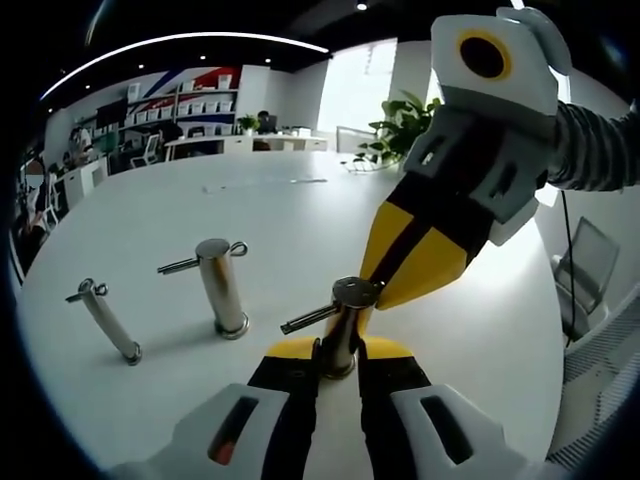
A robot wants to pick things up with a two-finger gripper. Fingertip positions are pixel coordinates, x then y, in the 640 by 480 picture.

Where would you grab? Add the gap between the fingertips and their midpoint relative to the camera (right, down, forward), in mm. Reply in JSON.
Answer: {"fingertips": [[189, 273], [256, 319]], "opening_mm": 62, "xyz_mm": [-67, 28, 107]}

